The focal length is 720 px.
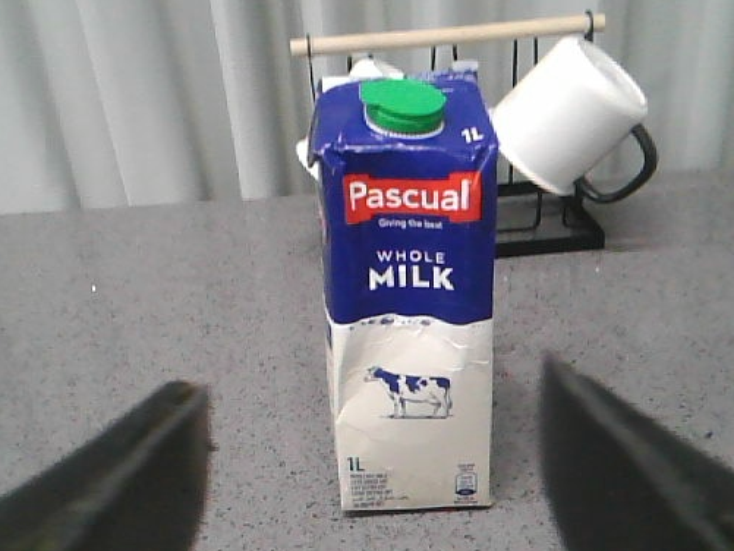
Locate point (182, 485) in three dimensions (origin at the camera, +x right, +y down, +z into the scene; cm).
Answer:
(-2.5, 2.8, 9.7)

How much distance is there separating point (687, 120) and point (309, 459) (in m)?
0.54

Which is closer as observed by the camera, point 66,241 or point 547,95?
point 547,95

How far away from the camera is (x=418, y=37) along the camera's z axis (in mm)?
559

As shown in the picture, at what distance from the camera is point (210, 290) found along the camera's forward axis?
0.57 m

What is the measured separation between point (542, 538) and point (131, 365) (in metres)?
0.29

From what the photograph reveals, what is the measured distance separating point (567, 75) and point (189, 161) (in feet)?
1.31

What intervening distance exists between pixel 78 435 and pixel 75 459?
379 mm

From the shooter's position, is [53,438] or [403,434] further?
[53,438]

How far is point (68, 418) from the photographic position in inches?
17.53

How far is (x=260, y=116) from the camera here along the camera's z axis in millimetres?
704

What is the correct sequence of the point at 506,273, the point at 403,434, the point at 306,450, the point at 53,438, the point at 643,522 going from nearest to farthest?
1. the point at 643,522
2. the point at 403,434
3. the point at 306,450
4. the point at 53,438
5. the point at 506,273

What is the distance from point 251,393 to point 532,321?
0.649ft

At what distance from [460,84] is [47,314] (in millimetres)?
398

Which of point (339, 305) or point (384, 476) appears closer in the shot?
point (339, 305)

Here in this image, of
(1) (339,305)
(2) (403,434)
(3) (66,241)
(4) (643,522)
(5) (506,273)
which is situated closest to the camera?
(4) (643,522)

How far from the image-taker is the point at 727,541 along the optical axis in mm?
71

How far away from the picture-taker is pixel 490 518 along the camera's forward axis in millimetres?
353

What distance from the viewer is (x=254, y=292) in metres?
0.57

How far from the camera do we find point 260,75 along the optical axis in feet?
2.25

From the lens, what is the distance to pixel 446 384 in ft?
1.03

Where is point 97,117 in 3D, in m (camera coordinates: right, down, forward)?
(-0.265, -0.155, 0.709)

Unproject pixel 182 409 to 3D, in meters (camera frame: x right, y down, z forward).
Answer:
(-0.025, 0.018, 0.099)
